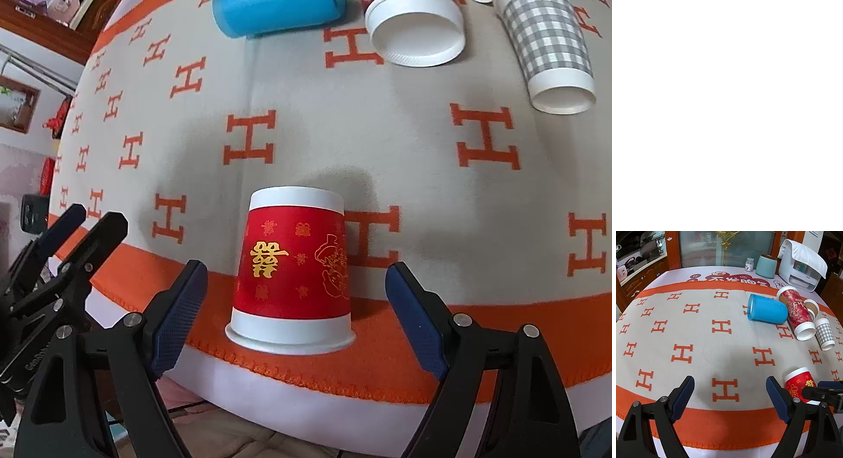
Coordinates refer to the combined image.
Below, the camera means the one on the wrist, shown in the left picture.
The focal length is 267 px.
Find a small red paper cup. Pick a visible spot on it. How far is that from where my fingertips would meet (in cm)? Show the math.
Where the fingertips would meet: at (298, 271), depth: about 12.9 cm
Small red paper cup: at (290, 273), depth: about 11.6 cm
Forward = object depth - fingertip depth = 11.6 - 12.9 = -1.3 cm
Right of the fingertips: about -0.3 cm
Down from the fingertips: about -0.3 cm
Distance = sqrt(forward^2 + right^2 + down^2) = sqrt((-1.3)^2 + (-0.3)^2 + (-0.3)^2) = 1.4 cm
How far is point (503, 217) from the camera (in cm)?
12.9
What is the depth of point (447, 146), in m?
0.149
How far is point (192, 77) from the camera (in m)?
0.248
